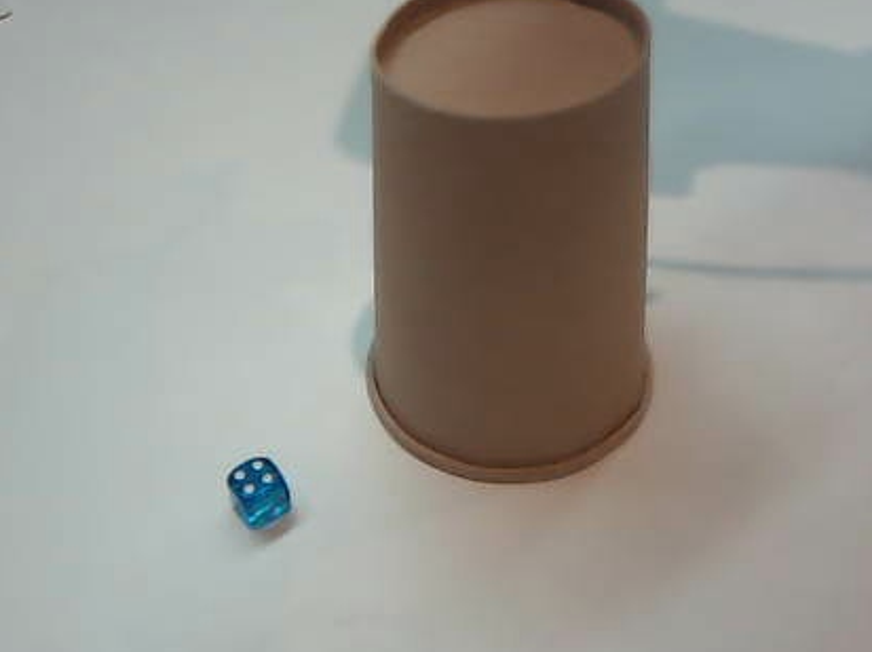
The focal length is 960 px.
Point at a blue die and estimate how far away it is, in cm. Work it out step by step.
Location: (258, 488)
Edge pixels: (243, 462), (274, 522)
Size in pixels = √((274 − 243)² + (522 − 462)²) = 68 px
Actual size ≈ 1.6 cm
Distance from the camera = focal length × actual size ÷ size in pixels = 960 × 1.6 ÷ 68 = 22.6 cm
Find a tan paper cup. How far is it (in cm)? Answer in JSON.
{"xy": [512, 77], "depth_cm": 18.0}
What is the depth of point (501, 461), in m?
0.225
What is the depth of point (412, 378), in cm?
22.3
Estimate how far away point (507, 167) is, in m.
0.174
